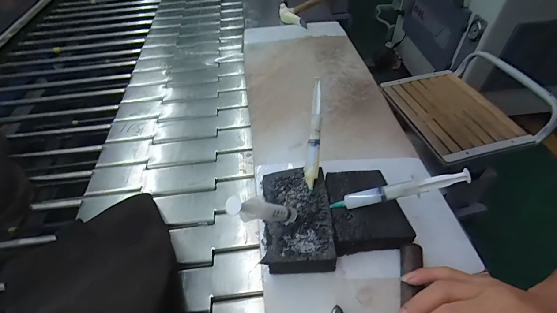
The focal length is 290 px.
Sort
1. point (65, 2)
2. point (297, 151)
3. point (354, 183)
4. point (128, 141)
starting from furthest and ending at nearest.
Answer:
1. point (65, 2)
2. point (128, 141)
3. point (297, 151)
4. point (354, 183)

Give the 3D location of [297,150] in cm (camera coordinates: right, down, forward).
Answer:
(2.9, -1.0, 45.0)

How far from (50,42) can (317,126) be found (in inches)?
38.64

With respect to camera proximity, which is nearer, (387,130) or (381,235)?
(381,235)

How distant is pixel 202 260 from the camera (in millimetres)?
404

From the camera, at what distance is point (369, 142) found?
1.525 ft

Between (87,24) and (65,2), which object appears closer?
(87,24)

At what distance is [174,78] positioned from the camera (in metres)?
0.734

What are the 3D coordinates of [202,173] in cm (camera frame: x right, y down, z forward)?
(-13.2, 3.0, 50.8)

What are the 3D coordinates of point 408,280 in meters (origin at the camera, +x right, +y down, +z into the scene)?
(0.131, 0.125, 0.293)

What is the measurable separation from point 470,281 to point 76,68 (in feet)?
3.266

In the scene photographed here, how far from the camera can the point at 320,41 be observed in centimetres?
66.3

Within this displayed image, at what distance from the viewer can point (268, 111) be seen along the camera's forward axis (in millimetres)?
524

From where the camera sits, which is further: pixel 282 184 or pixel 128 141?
pixel 128 141

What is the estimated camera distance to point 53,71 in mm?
815

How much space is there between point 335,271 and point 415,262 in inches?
3.40

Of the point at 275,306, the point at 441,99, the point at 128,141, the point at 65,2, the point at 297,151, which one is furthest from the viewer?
the point at 65,2

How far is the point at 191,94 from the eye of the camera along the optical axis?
0.660 meters

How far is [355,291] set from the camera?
1.037 ft

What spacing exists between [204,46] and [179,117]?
12.14 inches

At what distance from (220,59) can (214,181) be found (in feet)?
1.327

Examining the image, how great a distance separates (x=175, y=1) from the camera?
3.477 feet

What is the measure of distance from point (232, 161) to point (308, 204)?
208 millimetres
